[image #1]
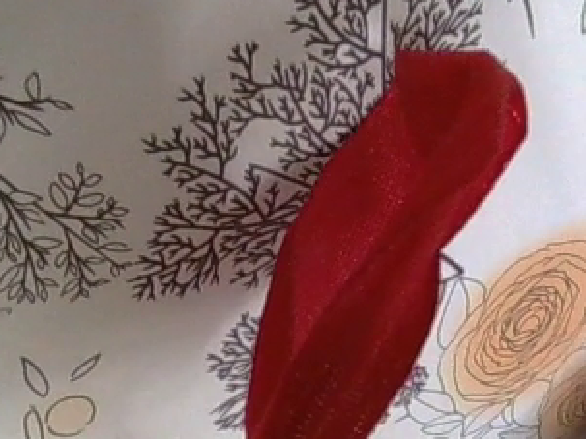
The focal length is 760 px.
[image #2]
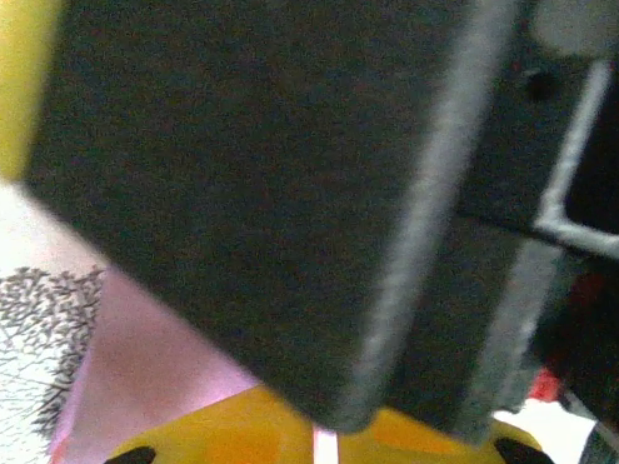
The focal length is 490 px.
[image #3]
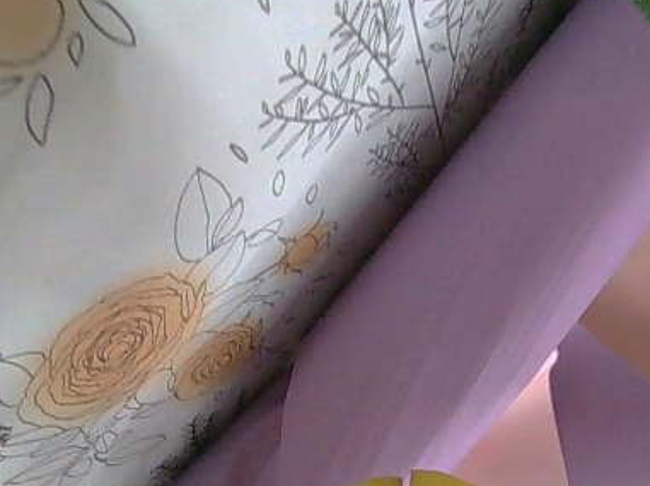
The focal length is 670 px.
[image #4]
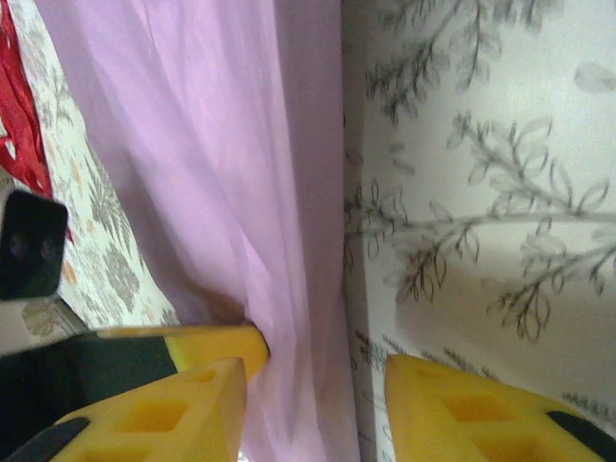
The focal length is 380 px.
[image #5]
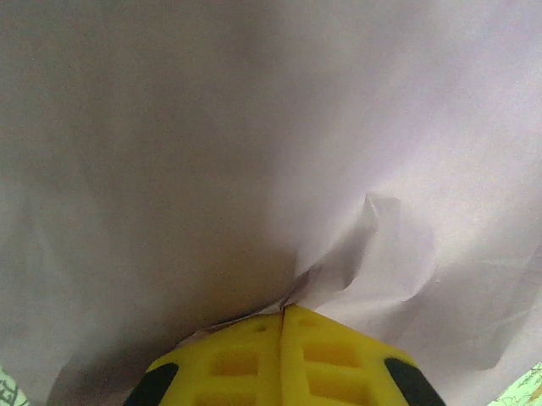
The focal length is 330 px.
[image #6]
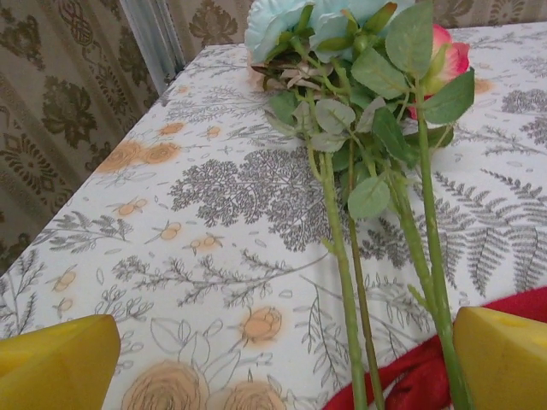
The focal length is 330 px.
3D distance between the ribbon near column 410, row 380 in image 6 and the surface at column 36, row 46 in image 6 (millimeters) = 393
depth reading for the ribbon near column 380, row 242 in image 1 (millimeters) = 80
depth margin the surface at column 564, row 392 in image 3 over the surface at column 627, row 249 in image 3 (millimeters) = 34
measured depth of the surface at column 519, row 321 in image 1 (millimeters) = 147
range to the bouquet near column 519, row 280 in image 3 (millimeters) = 150
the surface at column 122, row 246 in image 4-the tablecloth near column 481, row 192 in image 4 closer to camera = tablecloth near column 481, row 192 in image 4
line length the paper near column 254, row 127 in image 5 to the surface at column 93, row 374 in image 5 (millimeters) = 64
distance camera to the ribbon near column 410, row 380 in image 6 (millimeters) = 135
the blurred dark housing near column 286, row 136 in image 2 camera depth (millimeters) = 37
